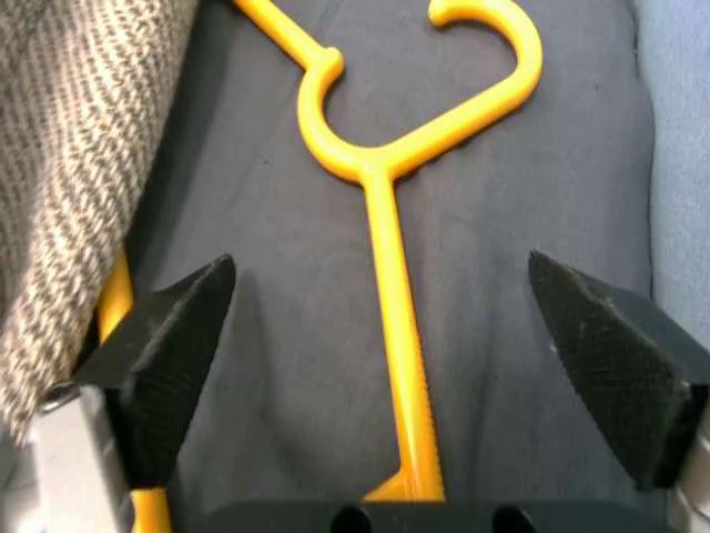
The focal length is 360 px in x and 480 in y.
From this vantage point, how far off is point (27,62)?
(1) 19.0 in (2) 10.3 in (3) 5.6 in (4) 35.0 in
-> (3)
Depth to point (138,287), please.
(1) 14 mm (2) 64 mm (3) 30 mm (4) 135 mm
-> (4)
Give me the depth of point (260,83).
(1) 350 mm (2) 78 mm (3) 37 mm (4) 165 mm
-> (4)
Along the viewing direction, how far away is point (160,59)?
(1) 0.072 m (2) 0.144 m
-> (2)
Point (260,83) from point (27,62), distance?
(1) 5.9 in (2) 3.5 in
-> (2)
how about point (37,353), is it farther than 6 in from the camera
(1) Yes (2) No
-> (2)
